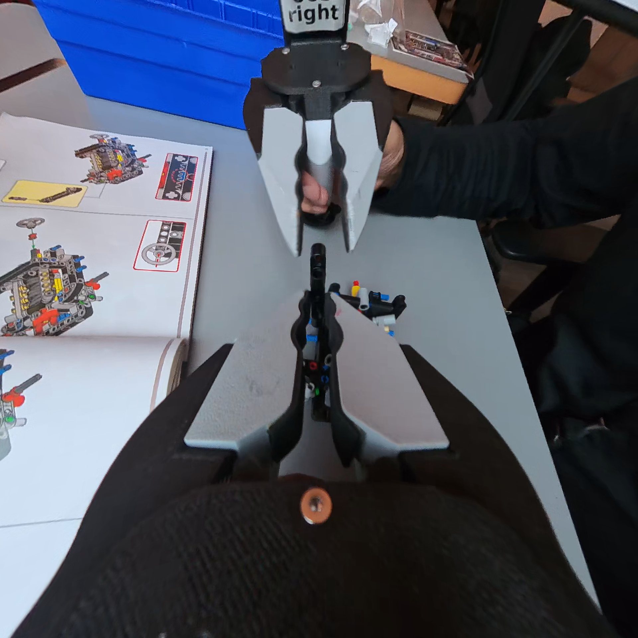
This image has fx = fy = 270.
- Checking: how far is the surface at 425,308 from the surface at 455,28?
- about 3007 mm
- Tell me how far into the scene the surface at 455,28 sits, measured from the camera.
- about 2053 mm
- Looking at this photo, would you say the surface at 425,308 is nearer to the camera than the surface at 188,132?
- yes
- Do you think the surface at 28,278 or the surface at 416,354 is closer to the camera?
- the surface at 416,354
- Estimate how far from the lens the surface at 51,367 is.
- about 138 mm
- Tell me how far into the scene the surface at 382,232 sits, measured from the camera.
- about 301 mm
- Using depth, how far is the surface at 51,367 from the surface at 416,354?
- about 179 mm
